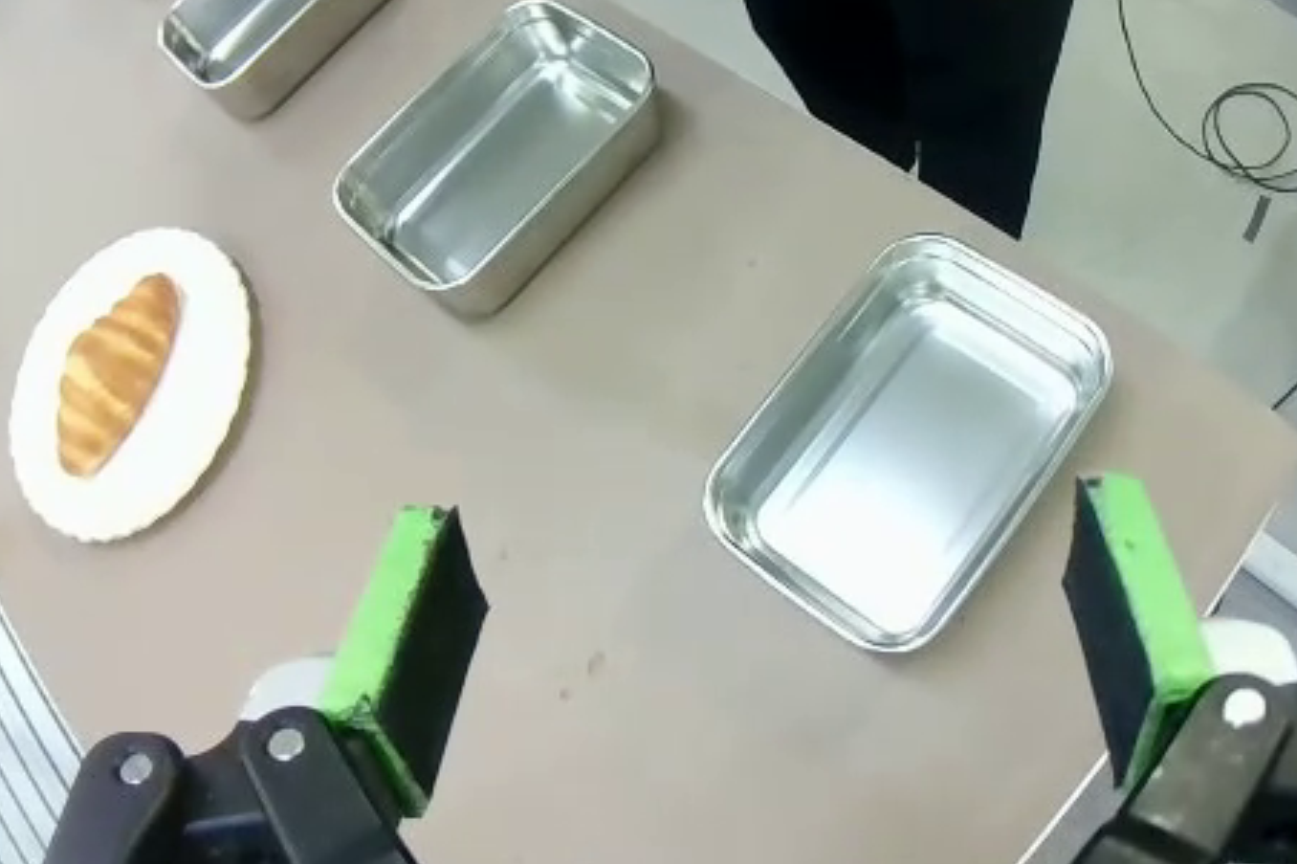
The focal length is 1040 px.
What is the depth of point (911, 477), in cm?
49.7
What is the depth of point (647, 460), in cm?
52.7
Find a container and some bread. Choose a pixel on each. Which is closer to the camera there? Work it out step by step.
Container: pixel (899, 452), depth ≈ 50.3 cm
Bread: pixel (121, 351), depth ≈ 58.7 cm
Comparison: 50.3 < 58.7
Closer: container
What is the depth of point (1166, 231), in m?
1.46
